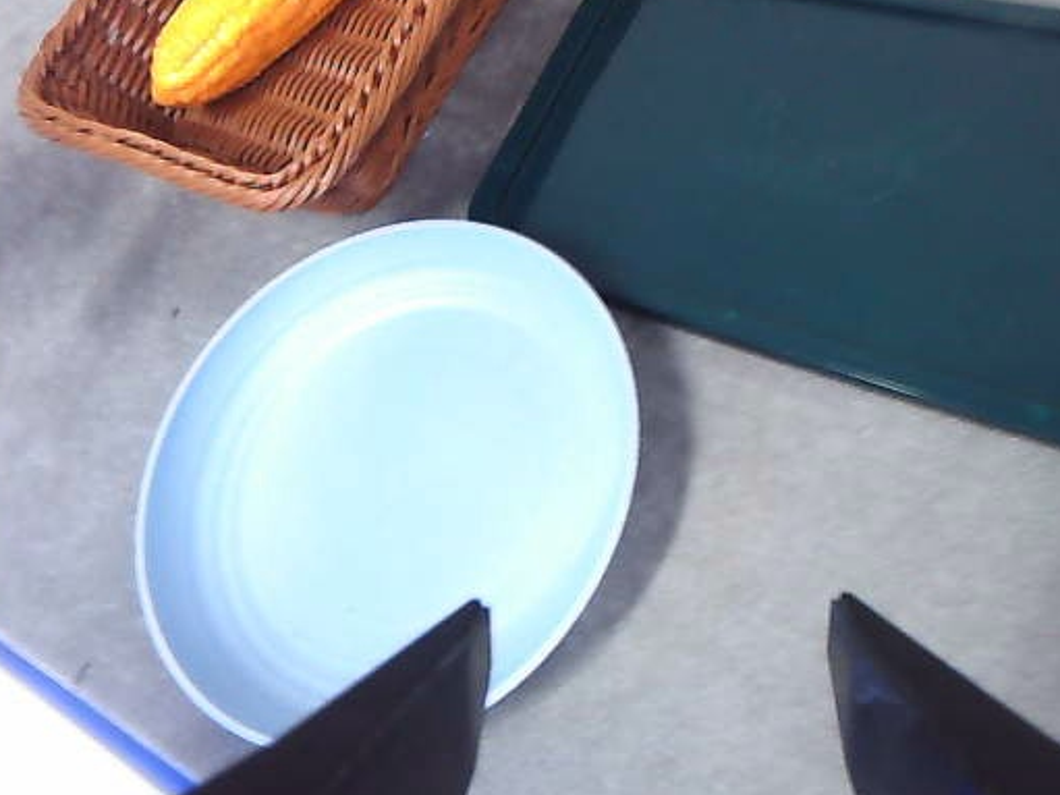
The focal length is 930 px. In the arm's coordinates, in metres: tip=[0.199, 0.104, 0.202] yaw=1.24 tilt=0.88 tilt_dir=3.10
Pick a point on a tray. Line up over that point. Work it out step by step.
Tray: at (942, 198)
Spot straight below the gripper: (854, 763)
Error right in the image ~ 0.048 m
Error up in the image ~ 0.187 m
Image right, in the arm's axes = (cos(yaw), sin(yaw)) = (cos(1.24), sin(1.24)) = (0.325, 0.946)
Image up, in the arm's axes = (-sin(yaw), cos(yaw)) = (-0.946, 0.325)
Move = error right * image right + error up * image up = 0.048 * (0.325, 0.946) + 0.187 * (-0.946, 0.325) = (-0.161, 0.106) m
Target = tip + move = (0.199, 0.104) + (-0.161, 0.106) = (0.038, 0.210) m
Distance to move = sqrt((-0.161)**2 + 0.106**2) = 0.193 m
Lined up already (within 0.02 m)? 0.193 >= 0.02, so no
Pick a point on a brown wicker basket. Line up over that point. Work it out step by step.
Brown wicker basket: at (343, 146)
Spot straight below the gripper: (854, 763)
Error right in the image ~ -0.165 m
Error up in the image ~ 0.216 m
Image right, in the arm's axes = (cos(yaw), sin(yaw)) = (cos(1.24), sin(1.24)) = (0.325, 0.946)
Image up, in the arm's axes = (-sin(yaw), cos(yaw)) = (-0.946, 0.325)
Move = error right * image right + error up * image up = -0.165 * (0.325, 0.946) + 0.216 * (-0.946, 0.325) = (-0.258, -0.086) m
Target = tip + move = (0.199, 0.104) + (-0.258, -0.086) = (-0.059, 0.018) m
Distance to move = sqrt((-0.258)**2 + (-0.086)**2) = 0.272 m
Lined up already (within 0.02 m)? 0.272 >= 0.02, so no
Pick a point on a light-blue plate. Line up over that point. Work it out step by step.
Light-blue plate: at (399, 441)
Spot straight below the gripper: (854, 763)
Error right in the image ~ -0.165 m
Error up in the image ~ 0.119 m
Image right, in the arm's axes = (cos(yaw), sin(yaw)) = (cos(1.24), sin(1.24)) = (0.325, 0.946)
Image up, in the arm's axes = (-sin(yaw), cos(yaw)) = (-0.946, 0.325)
Move = error right * image right + error up * image up = -0.165 * (0.325, 0.946) + 0.119 * (-0.946, 0.325) = (-0.166, -0.117) m
Target = tip + move = (0.199, 0.104) + (-0.166, -0.117) = (0.033, -0.013) m
Distance to move = sqrt((-0.166)**2 + (-0.117)**2) = 0.203 m
Lined up already (within 0.02 m)? 0.203 >= 0.02, so no
